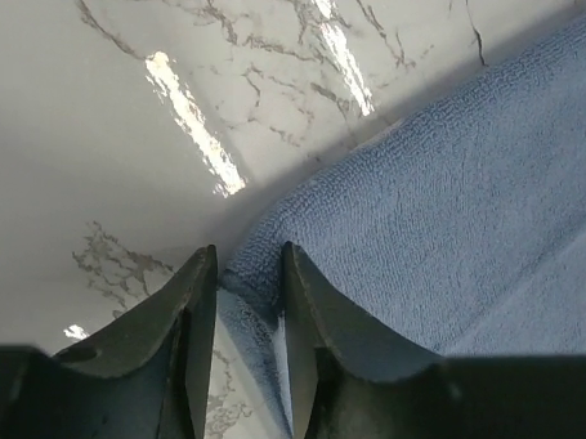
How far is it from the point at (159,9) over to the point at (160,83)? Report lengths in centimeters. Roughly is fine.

About 2 cm apart.

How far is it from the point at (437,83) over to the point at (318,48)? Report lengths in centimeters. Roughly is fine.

About 6 cm apart.

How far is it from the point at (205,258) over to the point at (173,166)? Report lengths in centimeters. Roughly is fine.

About 3 cm apart.

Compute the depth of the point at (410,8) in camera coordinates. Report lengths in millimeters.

168 mm, roughly.

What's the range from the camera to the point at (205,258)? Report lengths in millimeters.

The camera is 129 mm from the point at (205,258).

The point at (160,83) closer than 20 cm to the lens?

Yes

